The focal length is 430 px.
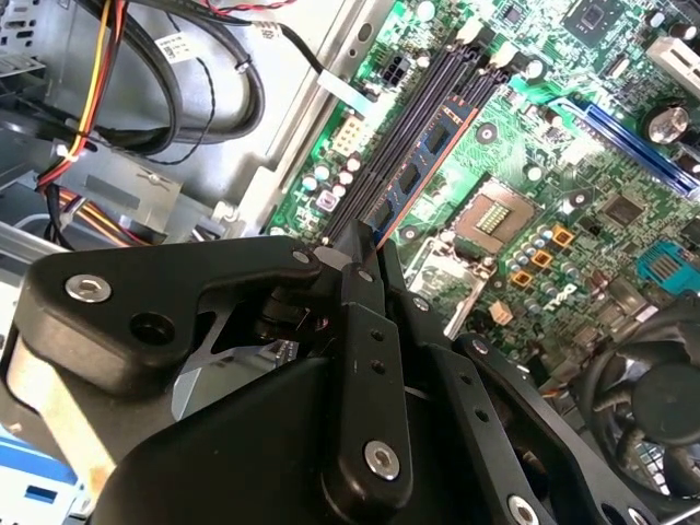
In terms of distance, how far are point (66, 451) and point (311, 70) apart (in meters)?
0.219

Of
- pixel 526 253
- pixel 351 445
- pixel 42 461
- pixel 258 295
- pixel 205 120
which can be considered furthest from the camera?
pixel 526 253

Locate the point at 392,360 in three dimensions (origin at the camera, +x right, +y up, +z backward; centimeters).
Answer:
(0.9, -2.0, -8.6)

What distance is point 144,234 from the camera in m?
0.267

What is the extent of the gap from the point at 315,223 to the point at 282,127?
6.1 centimetres

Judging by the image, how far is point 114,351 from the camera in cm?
6.2

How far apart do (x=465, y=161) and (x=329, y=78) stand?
92 mm

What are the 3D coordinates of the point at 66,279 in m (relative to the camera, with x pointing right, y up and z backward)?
(-0.045, -0.003, -0.068)

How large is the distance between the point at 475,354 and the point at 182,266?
0.243 ft

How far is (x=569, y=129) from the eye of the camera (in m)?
0.241

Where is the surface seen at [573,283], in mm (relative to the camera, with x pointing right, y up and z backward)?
(155, -15, -297)

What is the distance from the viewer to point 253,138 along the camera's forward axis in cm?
25.8

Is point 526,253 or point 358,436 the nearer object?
point 358,436

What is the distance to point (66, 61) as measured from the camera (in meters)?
0.232

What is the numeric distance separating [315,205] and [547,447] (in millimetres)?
199

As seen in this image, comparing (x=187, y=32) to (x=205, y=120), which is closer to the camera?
(x=187, y=32)

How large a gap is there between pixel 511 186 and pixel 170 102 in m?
0.196

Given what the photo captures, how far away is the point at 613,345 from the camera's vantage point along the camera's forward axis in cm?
26.4

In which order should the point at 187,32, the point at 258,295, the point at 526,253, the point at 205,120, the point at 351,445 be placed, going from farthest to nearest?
1. the point at 526,253
2. the point at 205,120
3. the point at 187,32
4. the point at 258,295
5. the point at 351,445

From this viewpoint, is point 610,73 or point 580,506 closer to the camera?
point 580,506

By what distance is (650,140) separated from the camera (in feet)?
0.790

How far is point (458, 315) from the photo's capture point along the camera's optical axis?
0.294 metres

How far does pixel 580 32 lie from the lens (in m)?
0.216
